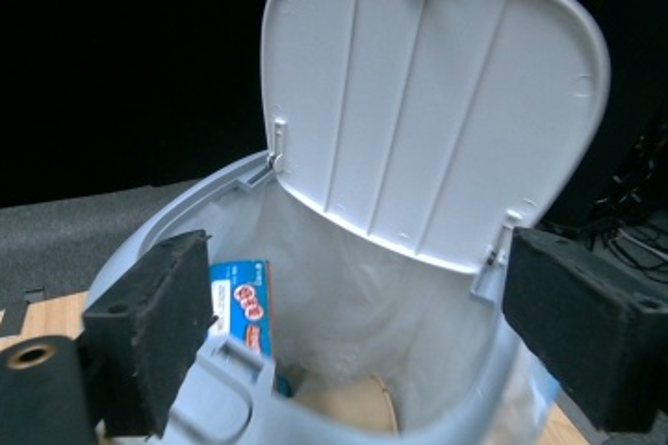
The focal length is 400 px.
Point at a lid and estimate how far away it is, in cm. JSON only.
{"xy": [436, 97], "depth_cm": 19.3}
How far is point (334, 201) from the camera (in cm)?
25.9
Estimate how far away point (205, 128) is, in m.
1.400
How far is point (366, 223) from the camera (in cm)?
25.3
